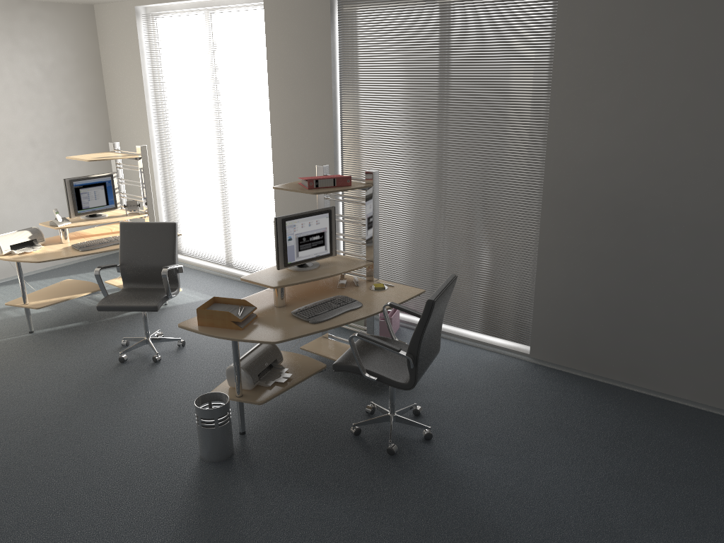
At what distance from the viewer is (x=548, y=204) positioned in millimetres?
4653

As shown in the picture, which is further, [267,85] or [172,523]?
[267,85]

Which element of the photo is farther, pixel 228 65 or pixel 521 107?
pixel 228 65

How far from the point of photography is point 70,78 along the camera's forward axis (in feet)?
23.9

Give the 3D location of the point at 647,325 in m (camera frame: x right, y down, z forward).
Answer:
(2.02, 0.38, 4.44)

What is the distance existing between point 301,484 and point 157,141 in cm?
515

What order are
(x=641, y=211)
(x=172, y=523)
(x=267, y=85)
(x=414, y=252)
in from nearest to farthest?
(x=172, y=523)
(x=641, y=211)
(x=414, y=252)
(x=267, y=85)

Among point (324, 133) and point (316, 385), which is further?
point (324, 133)

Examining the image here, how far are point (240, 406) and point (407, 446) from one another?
43.4 inches

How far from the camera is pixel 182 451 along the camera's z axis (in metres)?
3.93

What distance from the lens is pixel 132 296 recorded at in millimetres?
5023

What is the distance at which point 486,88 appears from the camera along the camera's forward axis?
4780 millimetres

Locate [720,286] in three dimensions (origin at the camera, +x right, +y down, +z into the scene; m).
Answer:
(2.34, 0.10, 4.09)

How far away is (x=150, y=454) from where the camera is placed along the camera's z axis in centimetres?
390

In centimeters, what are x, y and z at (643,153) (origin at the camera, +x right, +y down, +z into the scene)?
(187, -78, 417)

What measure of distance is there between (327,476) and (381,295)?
1332 mm

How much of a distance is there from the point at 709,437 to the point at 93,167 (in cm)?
706

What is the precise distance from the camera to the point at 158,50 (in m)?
6.97

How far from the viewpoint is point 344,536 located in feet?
10.5

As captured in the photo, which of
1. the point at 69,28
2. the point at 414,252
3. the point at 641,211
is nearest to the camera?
the point at 641,211

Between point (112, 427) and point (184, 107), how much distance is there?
13.0 ft

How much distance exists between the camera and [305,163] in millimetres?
5997

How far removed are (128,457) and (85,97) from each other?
5183 mm
